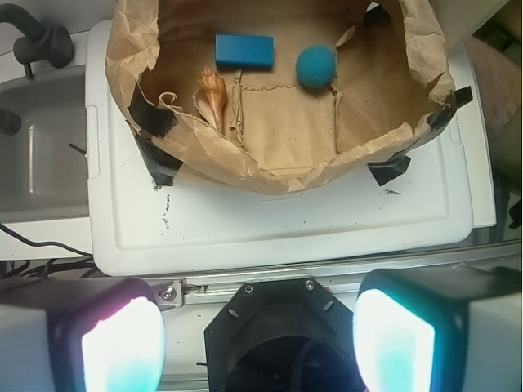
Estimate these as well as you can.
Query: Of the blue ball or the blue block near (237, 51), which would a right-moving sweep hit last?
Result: the blue ball
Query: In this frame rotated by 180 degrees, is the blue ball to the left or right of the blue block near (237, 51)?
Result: left
